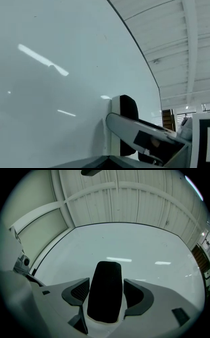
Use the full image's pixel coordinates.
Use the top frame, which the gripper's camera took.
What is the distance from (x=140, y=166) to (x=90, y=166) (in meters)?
0.042

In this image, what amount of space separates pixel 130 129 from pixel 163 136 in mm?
43

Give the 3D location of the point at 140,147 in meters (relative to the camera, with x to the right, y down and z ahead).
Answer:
(0.044, 0.076, 0.103)

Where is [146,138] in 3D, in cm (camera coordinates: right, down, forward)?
(5.1, 6.4, 10.4)

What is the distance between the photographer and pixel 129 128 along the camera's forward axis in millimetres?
123

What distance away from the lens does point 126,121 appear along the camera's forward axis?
0.133 meters

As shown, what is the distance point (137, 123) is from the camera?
0.121 meters

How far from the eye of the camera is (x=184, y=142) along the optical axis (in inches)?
3.13

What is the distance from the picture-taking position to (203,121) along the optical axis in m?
0.071

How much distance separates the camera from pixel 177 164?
0.067m

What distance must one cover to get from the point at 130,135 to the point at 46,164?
0.104 m

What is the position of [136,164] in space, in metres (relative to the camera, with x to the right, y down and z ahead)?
(0.026, 0.067, 0.065)

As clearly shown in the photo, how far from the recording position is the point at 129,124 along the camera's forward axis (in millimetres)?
127

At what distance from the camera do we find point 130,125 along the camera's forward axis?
4.92 inches

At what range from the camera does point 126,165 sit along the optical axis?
0.065 m
